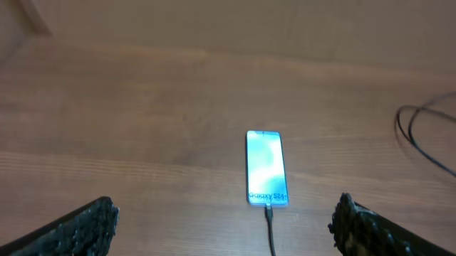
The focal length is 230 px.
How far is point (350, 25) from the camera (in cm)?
60.5
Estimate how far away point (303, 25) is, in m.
0.61
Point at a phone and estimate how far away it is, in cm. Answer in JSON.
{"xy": [266, 177], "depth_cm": 44.5}
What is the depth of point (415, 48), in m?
0.65
